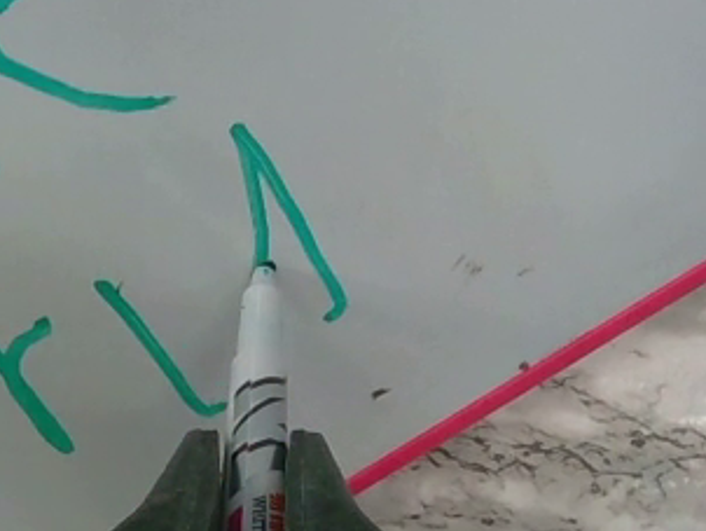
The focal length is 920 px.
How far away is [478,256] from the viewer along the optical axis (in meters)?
0.203

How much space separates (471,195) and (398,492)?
0.095m

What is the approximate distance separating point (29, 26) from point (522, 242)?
4.37 inches

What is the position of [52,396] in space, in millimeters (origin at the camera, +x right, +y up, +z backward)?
(-63, -27, -187)

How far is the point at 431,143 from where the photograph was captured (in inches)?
7.30

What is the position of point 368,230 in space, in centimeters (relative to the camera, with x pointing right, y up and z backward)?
(0.3, 0.7, -19.1)

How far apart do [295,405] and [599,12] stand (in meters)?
0.104

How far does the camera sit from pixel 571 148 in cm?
19.6

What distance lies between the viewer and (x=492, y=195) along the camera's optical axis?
19.6cm

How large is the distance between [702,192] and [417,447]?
0.089 m

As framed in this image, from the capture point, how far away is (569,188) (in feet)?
0.661

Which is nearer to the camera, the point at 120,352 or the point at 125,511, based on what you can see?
the point at 120,352

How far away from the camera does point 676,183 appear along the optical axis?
0.210 meters

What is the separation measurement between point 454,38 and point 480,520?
0.132m

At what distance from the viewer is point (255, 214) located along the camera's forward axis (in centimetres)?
18.1

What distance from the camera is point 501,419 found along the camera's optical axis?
24.9 cm

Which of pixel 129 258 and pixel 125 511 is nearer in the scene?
pixel 129 258

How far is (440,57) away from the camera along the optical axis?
0.579 ft

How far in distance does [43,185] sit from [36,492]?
0.246 feet

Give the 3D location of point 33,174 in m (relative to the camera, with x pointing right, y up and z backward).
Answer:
(-0.057, 0.016, -0.162)

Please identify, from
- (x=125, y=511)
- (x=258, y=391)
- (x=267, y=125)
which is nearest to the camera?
(x=258, y=391)

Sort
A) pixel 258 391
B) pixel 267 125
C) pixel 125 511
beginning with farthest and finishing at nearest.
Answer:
pixel 125 511
pixel 267 125
pixel 258 391

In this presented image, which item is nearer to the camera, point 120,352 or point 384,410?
point 120,352
